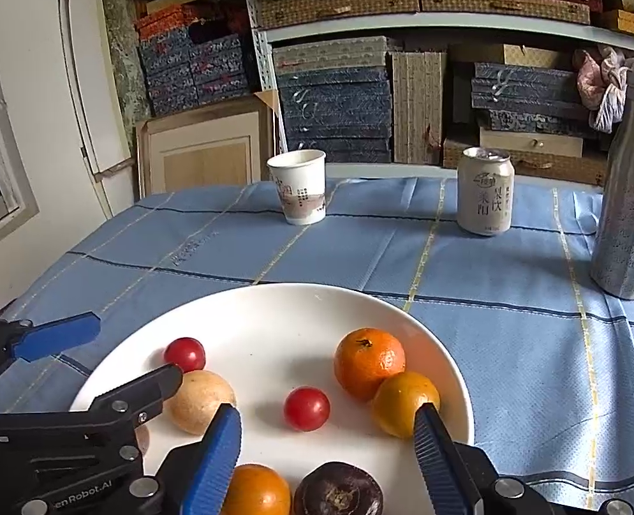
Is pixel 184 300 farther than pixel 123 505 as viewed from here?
Yes

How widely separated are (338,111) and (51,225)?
1120 millimetres

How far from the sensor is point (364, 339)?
22.9cm

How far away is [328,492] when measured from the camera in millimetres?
161

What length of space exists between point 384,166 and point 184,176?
0.754 metres

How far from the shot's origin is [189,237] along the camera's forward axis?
20.73 inches

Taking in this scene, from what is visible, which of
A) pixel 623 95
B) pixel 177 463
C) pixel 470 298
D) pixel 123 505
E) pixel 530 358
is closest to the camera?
pixel 123 505

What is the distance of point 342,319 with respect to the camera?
0.293 meters

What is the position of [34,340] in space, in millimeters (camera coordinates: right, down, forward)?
(-152, 38, 168)

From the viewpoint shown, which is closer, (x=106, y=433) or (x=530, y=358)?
(x=106, y=433)

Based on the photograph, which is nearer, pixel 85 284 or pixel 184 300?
pixel 184 300

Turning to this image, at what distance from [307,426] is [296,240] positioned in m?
0.281

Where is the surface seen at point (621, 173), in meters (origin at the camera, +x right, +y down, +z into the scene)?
(0.265, -0.086, 0.265)

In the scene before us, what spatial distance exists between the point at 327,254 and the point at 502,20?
3.411 ft

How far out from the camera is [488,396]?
9.17 inches

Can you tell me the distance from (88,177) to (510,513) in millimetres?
1662

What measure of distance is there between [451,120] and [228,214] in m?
0.992

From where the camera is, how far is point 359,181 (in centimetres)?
60.2

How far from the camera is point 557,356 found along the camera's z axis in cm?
24.9

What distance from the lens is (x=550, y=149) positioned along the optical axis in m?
1.062

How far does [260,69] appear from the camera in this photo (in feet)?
4.250

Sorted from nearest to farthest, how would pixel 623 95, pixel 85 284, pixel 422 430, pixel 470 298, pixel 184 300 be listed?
pixel 422 430 → pixel 470 298 → pixel 184 300 → pixel 85 284 → pixel 623 95

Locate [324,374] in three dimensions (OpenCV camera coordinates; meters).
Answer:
(0.005, 0.080, 0.263)
